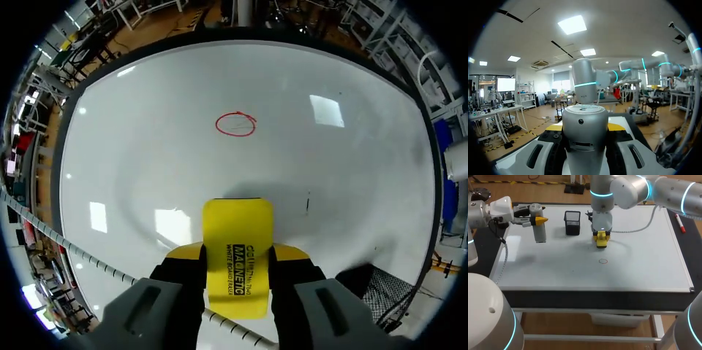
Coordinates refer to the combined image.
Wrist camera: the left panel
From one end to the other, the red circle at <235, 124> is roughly 0.042 metres.
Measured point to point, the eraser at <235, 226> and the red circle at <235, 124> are 0.103 metres apart.
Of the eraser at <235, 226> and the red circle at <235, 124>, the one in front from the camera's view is the eraser.
